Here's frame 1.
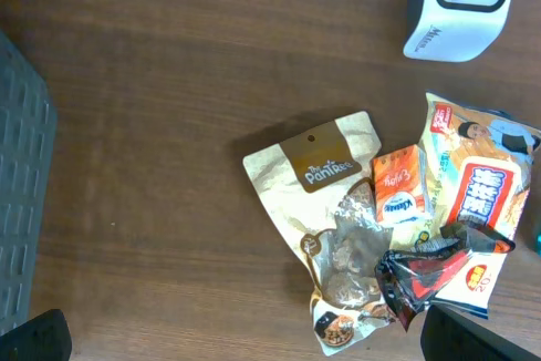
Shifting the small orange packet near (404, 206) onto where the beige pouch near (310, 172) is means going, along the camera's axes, 8.9 cm to the left, 3.5 cm up and 1.8 cm forward.
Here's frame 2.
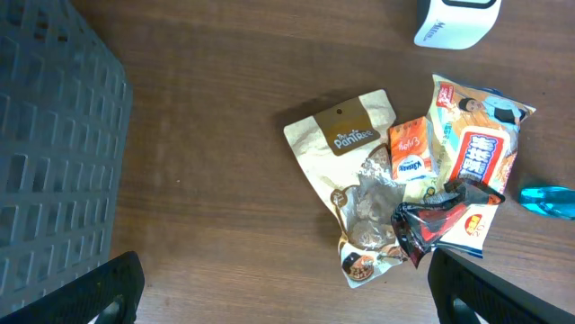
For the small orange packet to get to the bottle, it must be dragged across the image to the right.
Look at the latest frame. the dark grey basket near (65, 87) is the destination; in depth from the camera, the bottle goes closer
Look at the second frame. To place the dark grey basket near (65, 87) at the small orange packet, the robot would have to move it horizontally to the right in the image.
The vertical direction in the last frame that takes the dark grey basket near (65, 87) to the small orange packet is down.
